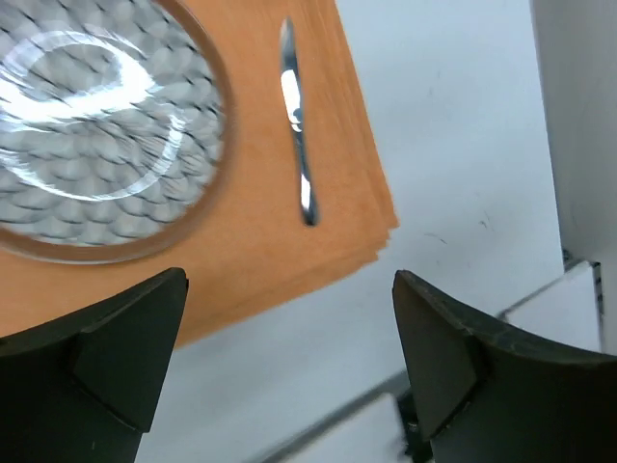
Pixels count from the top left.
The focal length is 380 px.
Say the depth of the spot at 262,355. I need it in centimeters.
36.2 centimeters
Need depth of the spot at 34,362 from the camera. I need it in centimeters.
6.7 centimeters
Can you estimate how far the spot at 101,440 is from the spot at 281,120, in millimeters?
289 millimeters
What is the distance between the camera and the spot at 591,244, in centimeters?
58.0 centimeters
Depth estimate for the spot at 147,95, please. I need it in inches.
11.2 inches
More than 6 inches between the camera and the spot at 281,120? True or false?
true
